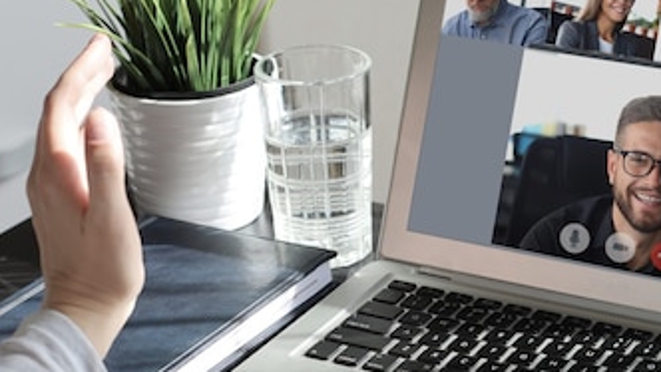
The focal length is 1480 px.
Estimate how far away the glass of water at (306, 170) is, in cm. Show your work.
Edges: (332, 44), (336, 269)
True size ≈ 21.0 cm
Size in the image = √((336 - 332)² + (269 - 44)²) = 225 px
Depth = focal length · true size / size in the image = 1480 · 21.0 / 225 = 138.1 cm
